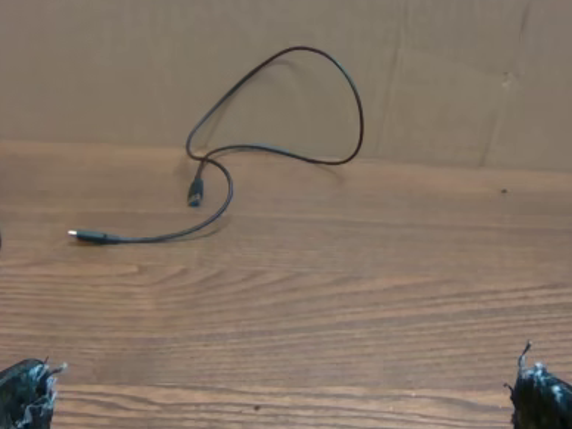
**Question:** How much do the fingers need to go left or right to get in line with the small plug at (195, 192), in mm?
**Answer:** 100 mm to the left

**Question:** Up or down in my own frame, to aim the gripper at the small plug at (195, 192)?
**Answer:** down

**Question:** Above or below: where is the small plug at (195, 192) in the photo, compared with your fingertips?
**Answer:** above

